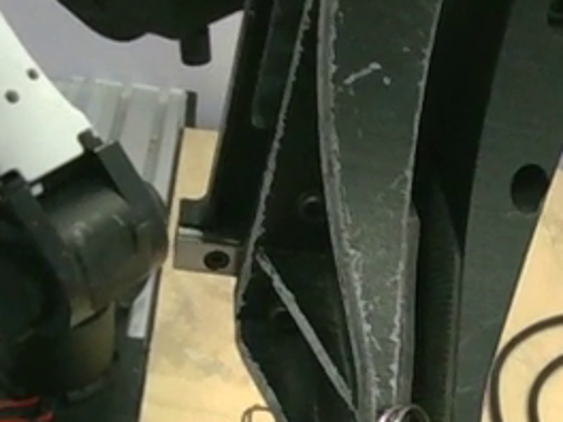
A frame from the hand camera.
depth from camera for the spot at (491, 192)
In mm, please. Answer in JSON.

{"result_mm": 171}

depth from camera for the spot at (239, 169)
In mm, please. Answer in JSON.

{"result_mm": 215}

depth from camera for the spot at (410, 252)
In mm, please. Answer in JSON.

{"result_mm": 171}

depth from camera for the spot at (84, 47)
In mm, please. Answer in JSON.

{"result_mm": 748}

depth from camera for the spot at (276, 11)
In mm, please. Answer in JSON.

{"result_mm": 180}

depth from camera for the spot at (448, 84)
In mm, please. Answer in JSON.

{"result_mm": 179}

